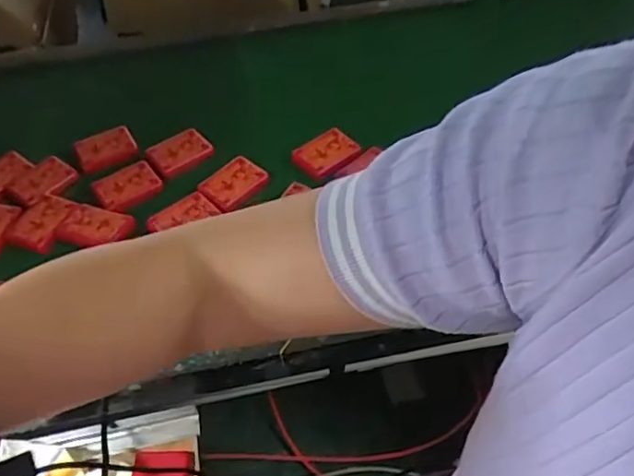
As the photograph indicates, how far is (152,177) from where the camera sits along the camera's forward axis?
75.5 cm

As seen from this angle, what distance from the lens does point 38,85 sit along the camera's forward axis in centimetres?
105.9

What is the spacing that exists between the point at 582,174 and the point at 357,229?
3.92 inches

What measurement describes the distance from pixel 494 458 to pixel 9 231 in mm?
636

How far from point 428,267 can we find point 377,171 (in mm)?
52

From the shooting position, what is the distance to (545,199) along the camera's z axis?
0.717ft

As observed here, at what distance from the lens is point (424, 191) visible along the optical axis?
25.4 cm

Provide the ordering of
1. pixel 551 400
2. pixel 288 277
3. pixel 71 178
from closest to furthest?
pixel 551 400 → pixel 288 277 → pixel 71 178

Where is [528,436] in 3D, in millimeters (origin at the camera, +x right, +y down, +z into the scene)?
(87, 82, 245)

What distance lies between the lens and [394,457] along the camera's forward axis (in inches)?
49.95

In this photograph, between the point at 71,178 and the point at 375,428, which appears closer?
the point at 71,178

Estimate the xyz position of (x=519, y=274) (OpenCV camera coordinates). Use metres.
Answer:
(0.081, 0.015, 0.239)

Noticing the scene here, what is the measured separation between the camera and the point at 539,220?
0.727ft

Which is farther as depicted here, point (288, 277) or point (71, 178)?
point (71, 178)

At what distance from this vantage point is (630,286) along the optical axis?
207 millimetres

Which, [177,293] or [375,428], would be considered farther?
[375,428]

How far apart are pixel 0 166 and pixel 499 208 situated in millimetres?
739

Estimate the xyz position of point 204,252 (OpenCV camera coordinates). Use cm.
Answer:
(-5.9, 0.8, 31.1)

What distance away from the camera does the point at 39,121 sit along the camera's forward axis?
117.6 cm

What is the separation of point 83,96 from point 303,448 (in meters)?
0.876

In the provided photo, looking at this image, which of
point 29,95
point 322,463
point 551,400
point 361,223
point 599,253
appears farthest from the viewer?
point 322,463

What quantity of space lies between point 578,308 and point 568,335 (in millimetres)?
13

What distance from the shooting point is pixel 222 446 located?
1.252m
